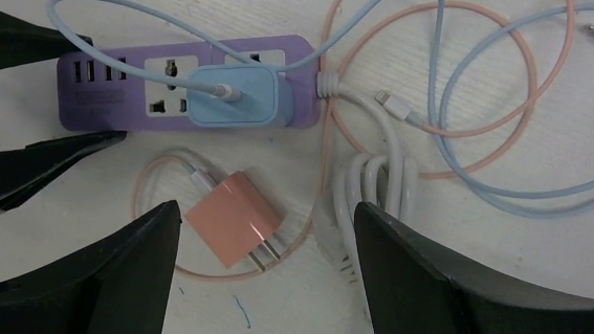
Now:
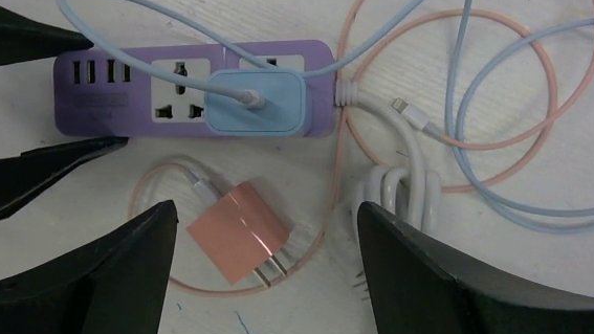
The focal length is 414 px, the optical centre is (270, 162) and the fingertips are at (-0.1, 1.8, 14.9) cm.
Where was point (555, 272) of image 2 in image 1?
[540, 256]
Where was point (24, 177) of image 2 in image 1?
[29, 167]
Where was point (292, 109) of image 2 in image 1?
[267, 101]
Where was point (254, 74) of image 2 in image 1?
[230, 69]
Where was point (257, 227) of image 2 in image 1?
[250, 214]
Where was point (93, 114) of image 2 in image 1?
[94, 110]
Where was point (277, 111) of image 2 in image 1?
[252, 103]
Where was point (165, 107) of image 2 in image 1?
[158, 102]
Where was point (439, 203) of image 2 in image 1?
[417, 188]
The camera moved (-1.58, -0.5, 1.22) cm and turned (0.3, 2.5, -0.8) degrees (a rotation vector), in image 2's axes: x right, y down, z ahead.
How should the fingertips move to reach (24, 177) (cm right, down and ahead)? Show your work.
Same point in image 1: (29, 167)
Lens distortion: small
Without the rotation = (29, 167) rotated by (-0.3, -2.5, 0.8) degrees = (4, 166)
Disparity in x = 4 - 24 = -20 px
Pixels from centre = 4 - 270 = -266 px
Depth = (focal length * move right - pixels from centre * move ahead) / disparity = (414 * (-1.58) - (-266) * 1.22) / (-20) = (-654.12 - (-324.52)) / (-20) = -329.6 / (-20) = 16.5 cm
Right of the camera: about -10.0 cm
Down from the camera: about 0.6 cm
Offset = (right, down, depth) - fingertips = (-10.0, 0.6, 16.5) - (-0.1, 1.8, 14.9) = (-9.9, -1.2, 1.6) cm
If I closed now, would that point be between the fingertips? no
